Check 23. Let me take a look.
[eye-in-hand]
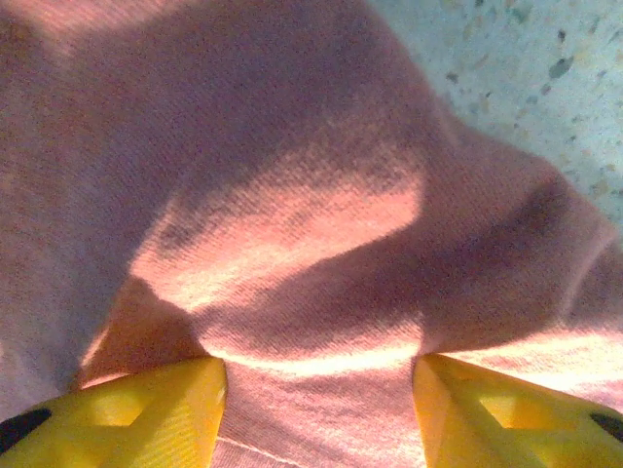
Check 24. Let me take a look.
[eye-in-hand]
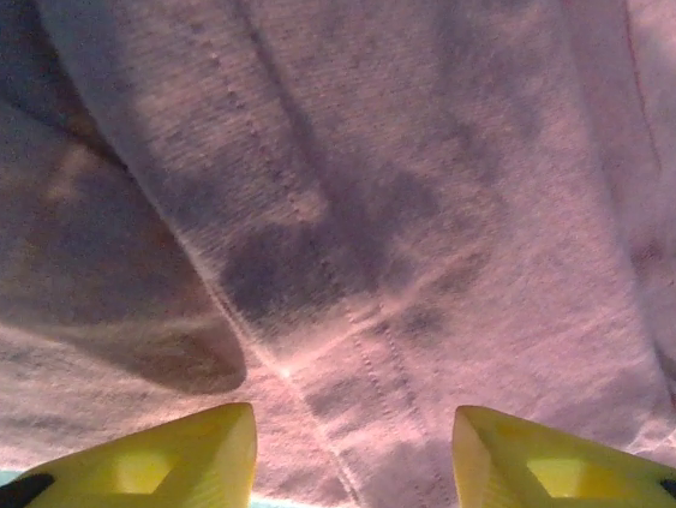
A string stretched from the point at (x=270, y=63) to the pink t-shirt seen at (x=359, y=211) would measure 3.6 cm.
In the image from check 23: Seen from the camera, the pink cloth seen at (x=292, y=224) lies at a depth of 6.6 cm.
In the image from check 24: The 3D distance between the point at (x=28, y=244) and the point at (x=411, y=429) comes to 10.5 cm.
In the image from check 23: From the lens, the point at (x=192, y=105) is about 6.5 cm away.
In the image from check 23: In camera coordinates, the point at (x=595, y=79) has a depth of 6.9 cm.
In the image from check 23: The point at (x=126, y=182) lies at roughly 6.6 cm from the camera.
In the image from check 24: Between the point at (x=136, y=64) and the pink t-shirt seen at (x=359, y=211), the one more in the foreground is the point at (x=136, y=64).
